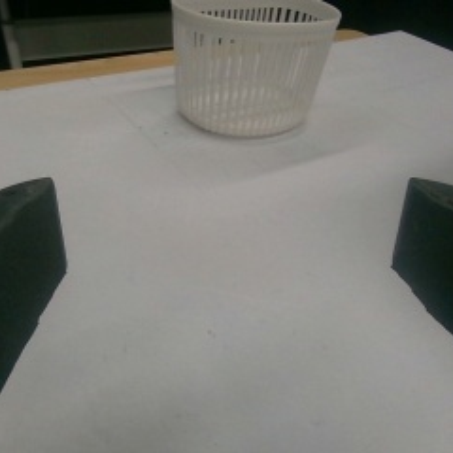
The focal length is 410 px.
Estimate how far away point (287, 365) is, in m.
0.20
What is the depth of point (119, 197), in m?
0.28
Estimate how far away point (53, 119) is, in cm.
35.0
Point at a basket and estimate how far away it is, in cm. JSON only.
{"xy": [251, 44], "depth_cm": 29.7}
